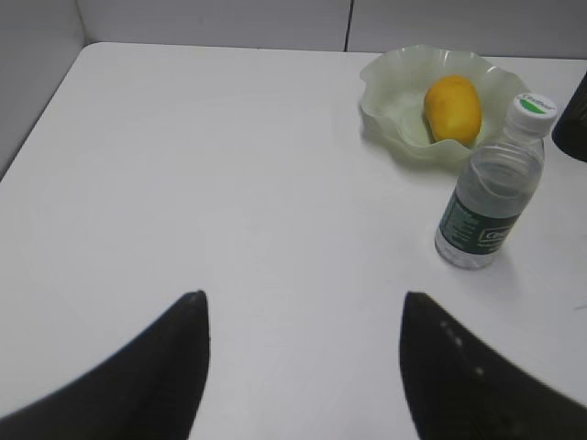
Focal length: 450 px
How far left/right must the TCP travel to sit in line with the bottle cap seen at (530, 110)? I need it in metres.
Maybe 0.162 m to the right.

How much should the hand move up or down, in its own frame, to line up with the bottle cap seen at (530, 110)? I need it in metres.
Go 0.023 m up.

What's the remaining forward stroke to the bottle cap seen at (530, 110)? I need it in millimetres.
About 223 mm.

